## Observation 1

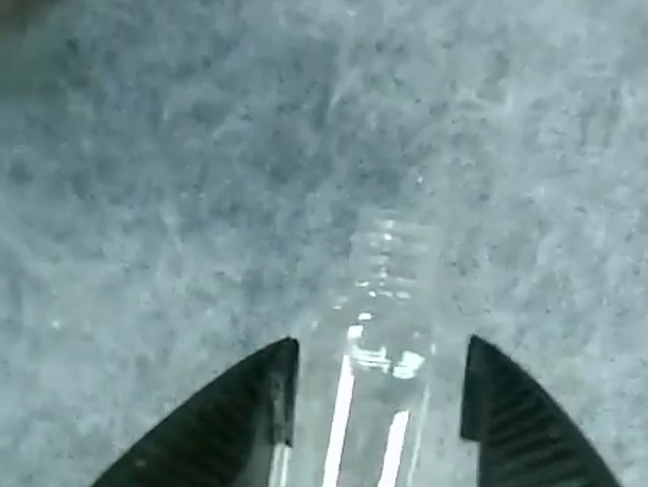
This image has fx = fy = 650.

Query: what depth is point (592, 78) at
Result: 5.4 inches
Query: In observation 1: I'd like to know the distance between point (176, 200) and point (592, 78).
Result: 3.7 inches
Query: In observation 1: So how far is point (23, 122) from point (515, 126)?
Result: 4.1 inches
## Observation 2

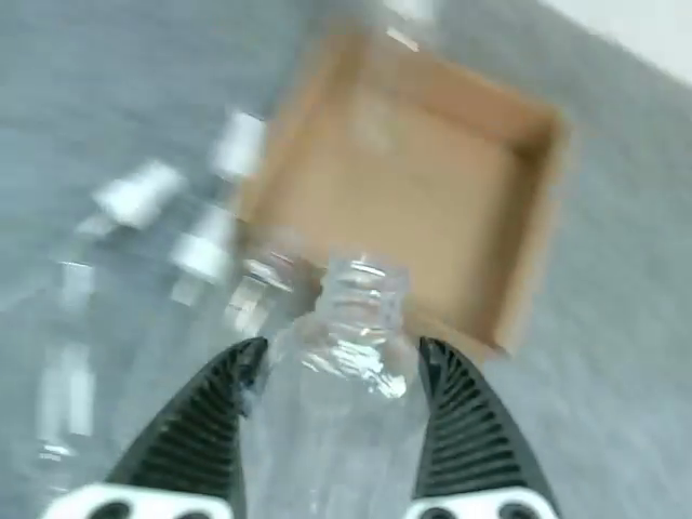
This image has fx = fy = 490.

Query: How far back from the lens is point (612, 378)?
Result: 11.2 inches
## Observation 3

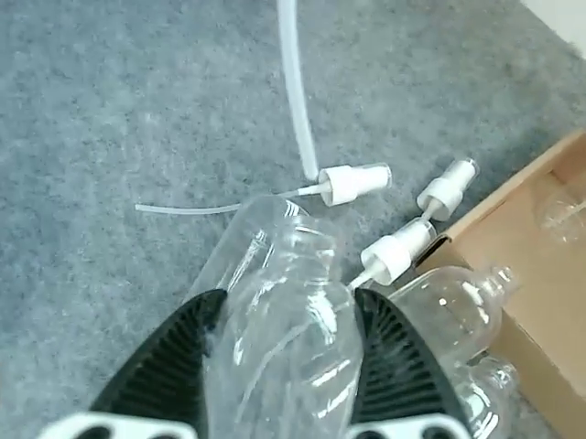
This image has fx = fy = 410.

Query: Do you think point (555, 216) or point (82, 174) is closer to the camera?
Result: Point (82, 174)
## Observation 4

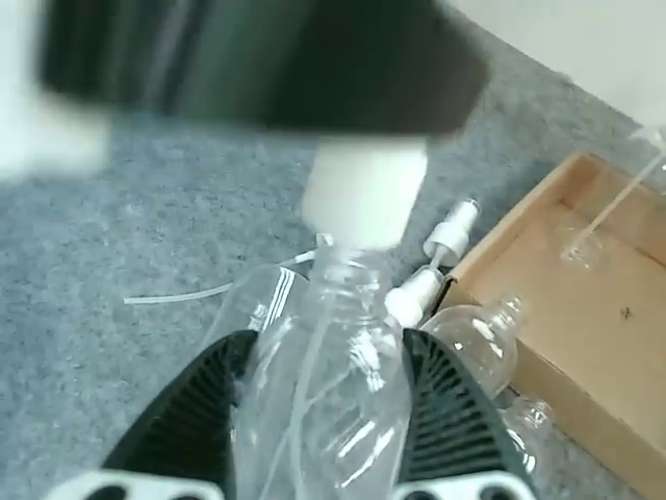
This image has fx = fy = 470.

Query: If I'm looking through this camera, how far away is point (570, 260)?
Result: 11.7 inches
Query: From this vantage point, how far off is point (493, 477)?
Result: 3.0 inches
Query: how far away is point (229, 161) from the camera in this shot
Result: 12.4 inches
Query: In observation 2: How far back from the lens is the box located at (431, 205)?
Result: 12.0 inches
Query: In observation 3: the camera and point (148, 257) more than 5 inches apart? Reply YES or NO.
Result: YES
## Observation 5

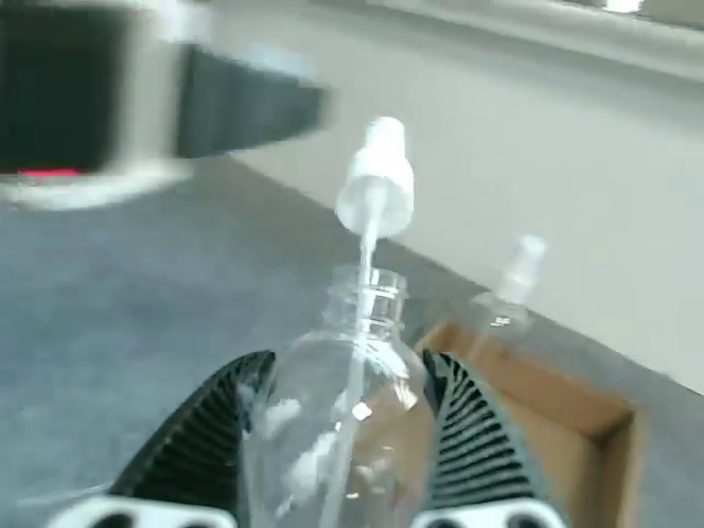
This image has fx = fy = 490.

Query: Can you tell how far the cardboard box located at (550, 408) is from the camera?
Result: 14.5 inches
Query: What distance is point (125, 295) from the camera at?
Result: 16.0 inches
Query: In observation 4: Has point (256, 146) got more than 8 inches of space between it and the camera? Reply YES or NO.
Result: YES
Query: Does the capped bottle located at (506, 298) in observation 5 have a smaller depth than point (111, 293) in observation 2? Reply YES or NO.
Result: NO
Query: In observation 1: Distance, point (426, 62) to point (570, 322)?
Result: 2.7 inches
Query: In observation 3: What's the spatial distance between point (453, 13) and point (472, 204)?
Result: 8.1 inches
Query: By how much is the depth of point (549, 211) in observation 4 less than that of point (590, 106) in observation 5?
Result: 3.6 inches
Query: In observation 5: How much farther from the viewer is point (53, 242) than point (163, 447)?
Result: 14.5 inches
